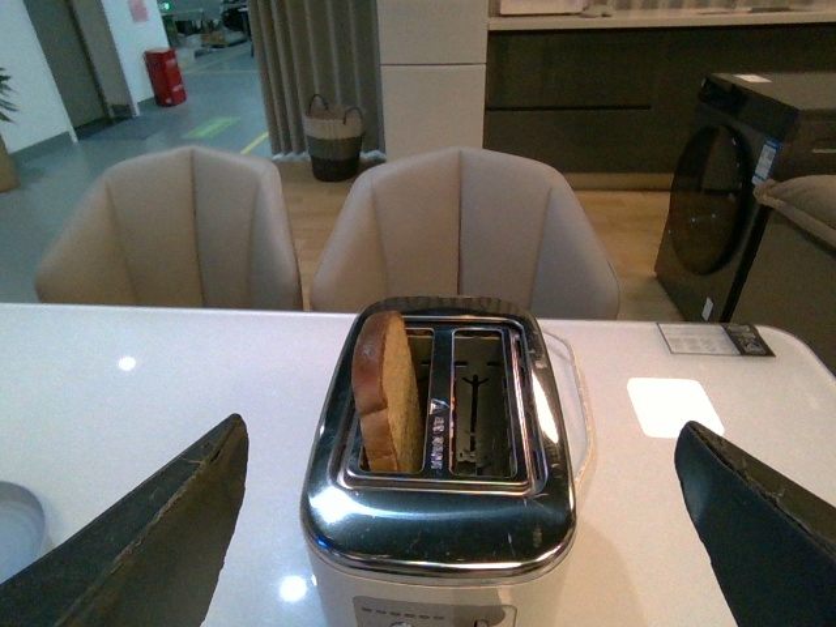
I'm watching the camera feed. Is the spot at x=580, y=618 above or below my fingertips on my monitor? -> below
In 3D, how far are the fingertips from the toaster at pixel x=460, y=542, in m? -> 0.186 metres
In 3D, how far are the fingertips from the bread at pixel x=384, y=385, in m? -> 0.210 metres
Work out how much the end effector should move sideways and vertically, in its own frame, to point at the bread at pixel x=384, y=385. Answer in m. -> left: 0.028 metres / down: 0.118 metres
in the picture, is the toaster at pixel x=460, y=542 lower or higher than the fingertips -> lower
